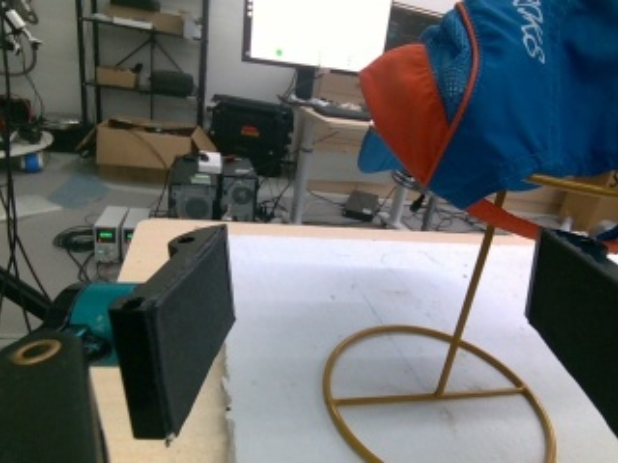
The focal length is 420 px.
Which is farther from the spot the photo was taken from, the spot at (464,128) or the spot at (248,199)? The spot at (248,199).
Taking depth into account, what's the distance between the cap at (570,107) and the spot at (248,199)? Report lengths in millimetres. About 1706 millimetres.
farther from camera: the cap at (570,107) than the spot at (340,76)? No.
